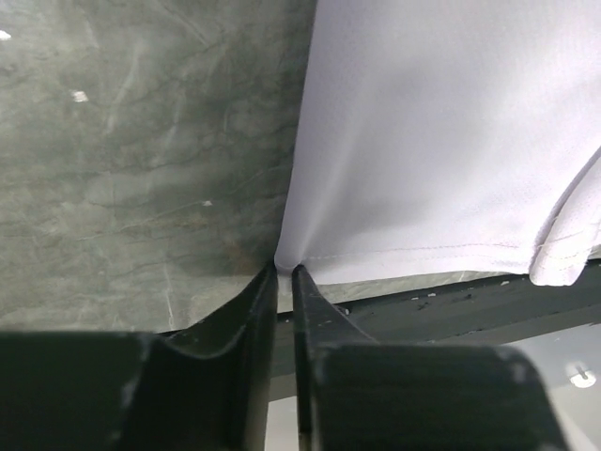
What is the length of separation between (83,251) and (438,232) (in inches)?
5.11

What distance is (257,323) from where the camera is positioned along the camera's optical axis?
0.093m

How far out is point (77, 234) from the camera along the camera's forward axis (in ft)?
0.360

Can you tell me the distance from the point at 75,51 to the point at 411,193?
0.104 meters

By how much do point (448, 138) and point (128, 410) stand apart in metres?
0.110

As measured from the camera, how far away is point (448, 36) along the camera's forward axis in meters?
0.089

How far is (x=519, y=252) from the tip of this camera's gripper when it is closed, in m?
0.112

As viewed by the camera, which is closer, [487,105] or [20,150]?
[20,150]

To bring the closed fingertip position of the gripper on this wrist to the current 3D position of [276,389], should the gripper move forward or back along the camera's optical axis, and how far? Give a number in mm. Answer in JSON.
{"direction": "forward", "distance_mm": 98}

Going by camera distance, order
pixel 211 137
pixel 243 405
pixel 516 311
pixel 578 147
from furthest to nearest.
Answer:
pixel 516 311
pixel 578 147
pixel 211 137
pixel 243 405

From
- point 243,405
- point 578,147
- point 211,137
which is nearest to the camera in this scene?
point 243,405

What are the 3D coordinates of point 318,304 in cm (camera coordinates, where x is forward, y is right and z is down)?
(10.0, 0.5, 2.1)

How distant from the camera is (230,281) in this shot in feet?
0.492

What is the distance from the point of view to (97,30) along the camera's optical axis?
71 mm

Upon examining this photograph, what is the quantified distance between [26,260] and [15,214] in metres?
0.021

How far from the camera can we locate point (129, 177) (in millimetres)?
99

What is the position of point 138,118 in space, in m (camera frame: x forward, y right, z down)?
(0.087, -0.038, -0.026)

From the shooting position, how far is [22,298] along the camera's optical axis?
4.92 inches

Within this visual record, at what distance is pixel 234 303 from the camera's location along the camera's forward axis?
0.101 metres

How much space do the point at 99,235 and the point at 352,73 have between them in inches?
3.45

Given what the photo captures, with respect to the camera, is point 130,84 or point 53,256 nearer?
point 130,84

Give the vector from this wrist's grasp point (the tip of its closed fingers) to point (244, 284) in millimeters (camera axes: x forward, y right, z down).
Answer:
(5, -17, 6)

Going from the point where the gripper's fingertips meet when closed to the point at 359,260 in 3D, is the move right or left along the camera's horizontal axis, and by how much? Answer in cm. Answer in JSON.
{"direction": "right", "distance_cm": 3.1}

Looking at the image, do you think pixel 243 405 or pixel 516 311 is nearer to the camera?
pixel 243 405

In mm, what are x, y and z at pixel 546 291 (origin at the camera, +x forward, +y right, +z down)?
(252, 171, 44)

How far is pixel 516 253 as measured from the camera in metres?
0.172

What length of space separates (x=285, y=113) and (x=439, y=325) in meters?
0.202
